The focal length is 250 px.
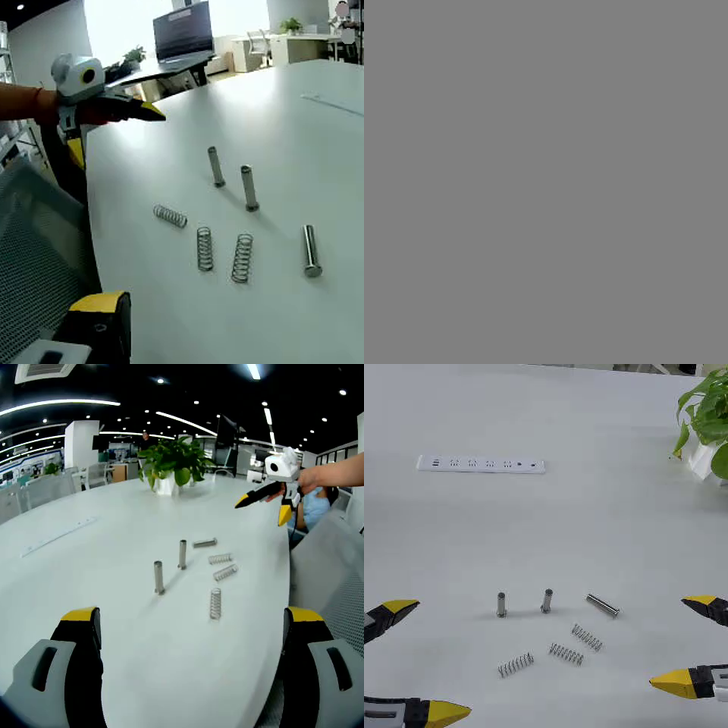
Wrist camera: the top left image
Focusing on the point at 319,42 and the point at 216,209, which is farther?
the point at 319,42

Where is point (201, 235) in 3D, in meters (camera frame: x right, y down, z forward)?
(0.020, 0.060, 0.272)

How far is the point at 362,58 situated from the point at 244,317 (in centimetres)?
445.1

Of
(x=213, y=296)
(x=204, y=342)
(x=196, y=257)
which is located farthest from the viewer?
(x=196, y=257)

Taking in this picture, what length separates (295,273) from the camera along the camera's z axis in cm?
19.8

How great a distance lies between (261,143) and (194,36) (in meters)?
0.76

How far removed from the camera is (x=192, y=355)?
16.9 centimetres

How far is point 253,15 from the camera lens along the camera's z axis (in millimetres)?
4165

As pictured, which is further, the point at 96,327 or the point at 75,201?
the point at 75,201

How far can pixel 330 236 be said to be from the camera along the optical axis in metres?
0.21

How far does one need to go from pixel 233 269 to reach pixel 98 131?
68.5 centimetres

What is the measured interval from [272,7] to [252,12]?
554 mm

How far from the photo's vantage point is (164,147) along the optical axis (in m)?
0.51

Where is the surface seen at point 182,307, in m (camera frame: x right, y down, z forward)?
(-0.006, 0.116, 0.210)

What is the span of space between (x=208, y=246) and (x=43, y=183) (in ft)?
0.94

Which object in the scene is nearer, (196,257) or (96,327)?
(96,327)

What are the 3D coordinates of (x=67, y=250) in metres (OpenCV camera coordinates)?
(-0.166, 0.092, 0.312)

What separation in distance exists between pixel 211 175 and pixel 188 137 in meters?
0.17

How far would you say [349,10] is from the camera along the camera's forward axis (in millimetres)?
2624

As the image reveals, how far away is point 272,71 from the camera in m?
0.91

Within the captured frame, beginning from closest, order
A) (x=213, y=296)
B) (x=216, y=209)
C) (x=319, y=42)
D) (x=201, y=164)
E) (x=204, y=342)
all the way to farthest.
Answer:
(x=204, y=342)
(x=213, y=296)
(x=216, y=209)
(x=201, y=164)
(x=319, y=42)

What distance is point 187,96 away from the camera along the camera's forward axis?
0.82 metres

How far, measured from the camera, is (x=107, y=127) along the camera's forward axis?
78.5 centimetres
